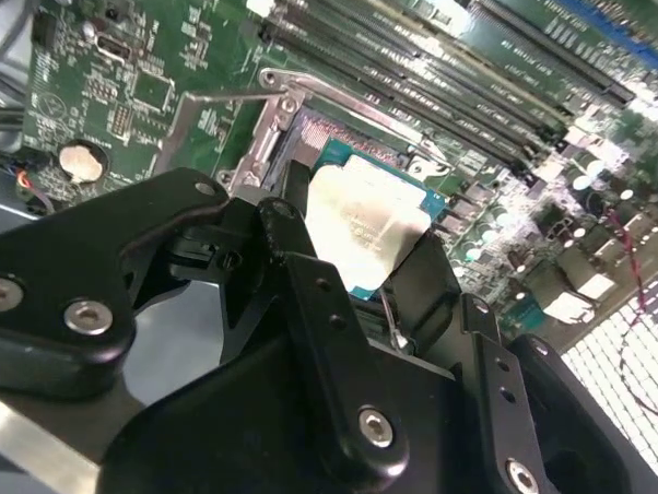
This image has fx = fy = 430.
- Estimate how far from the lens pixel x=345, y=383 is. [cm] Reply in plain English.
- Seen from the camera, pixel x=345, y=383 lies at a depth of 6.6 cm.
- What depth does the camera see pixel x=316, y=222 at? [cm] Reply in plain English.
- Along the camera's viewing axis, pixel x=316, y=222 is 14.4 cm out.
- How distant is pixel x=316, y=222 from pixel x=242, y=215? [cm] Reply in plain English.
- In the real scene, pixel x=242, y=215 and pixel x=316, y=222 are separated by 3.6 cm, point to point.
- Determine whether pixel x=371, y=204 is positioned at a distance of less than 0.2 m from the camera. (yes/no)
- yes
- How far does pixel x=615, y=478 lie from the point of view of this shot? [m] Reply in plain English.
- Measured from the camera, pixel x=615, y=478 is 0.084 m away.
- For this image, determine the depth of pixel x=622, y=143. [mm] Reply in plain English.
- Pixel x=622, y=143 appears at a camera distance of 214 mm.
